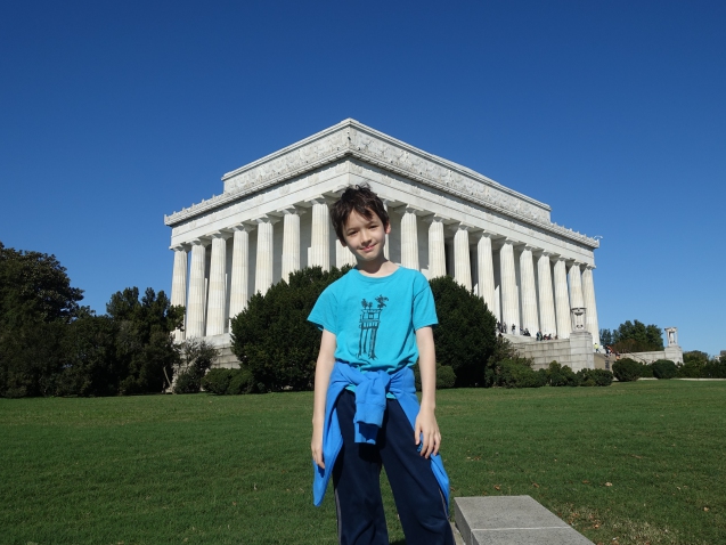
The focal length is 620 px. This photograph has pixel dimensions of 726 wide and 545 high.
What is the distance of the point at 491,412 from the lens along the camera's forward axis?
18.8 meters

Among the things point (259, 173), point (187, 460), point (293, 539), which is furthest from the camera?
point (259, 173)

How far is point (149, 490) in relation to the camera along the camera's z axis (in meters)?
8.57

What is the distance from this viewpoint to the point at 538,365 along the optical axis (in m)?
44.4

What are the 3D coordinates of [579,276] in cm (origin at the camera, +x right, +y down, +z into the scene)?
(2576, 46, 7261)

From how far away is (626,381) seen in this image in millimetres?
41343

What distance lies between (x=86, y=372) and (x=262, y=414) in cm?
1818

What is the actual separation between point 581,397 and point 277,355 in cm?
1494

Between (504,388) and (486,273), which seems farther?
(486,273)

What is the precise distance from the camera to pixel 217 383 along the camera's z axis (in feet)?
106

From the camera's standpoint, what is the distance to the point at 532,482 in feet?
27.8

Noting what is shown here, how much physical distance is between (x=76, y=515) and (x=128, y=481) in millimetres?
1864

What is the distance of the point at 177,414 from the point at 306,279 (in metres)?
17.4

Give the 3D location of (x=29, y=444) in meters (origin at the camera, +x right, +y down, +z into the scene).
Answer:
(-6.79, 3.49, 13.02)

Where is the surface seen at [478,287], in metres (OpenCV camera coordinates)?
(11.41, 1.51, 60.95)

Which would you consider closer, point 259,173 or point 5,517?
point 5,517

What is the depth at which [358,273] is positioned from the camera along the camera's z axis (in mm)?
4140

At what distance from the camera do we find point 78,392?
1317 inches

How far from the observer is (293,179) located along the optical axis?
168 ft

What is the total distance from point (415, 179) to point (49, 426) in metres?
38.8

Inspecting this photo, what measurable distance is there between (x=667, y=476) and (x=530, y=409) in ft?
34.9

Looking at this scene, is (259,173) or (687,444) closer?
(687,444)

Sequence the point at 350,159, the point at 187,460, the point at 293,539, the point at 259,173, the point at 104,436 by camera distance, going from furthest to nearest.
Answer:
the point at 259,173 → the point at 350,159 → the point at 104,436 → the point at 187,460 → the point at 293,539
